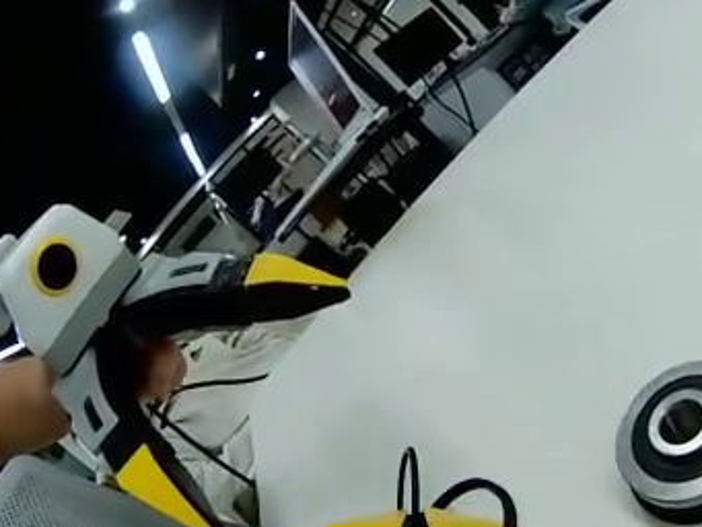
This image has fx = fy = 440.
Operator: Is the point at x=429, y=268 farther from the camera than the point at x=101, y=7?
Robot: no
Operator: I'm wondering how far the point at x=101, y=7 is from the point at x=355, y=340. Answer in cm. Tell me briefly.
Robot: About 320.7 centimeters, straight-line.
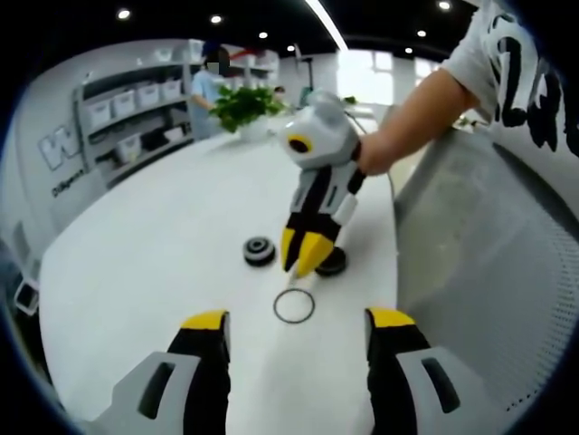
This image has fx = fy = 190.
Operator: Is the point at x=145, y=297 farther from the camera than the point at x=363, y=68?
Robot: no
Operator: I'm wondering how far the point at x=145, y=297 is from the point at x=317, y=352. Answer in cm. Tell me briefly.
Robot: About 23.7 centimeters, straight-line.
